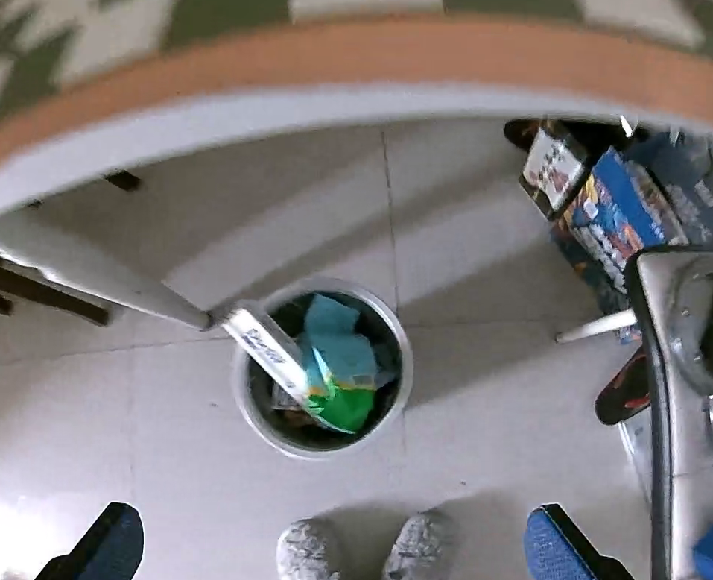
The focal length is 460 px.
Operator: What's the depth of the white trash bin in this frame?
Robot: 58.4 cm
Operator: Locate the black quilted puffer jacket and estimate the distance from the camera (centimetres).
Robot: I don't see a black quilted puffer jacket.
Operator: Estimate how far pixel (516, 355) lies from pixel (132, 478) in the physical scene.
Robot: 85.0 cm
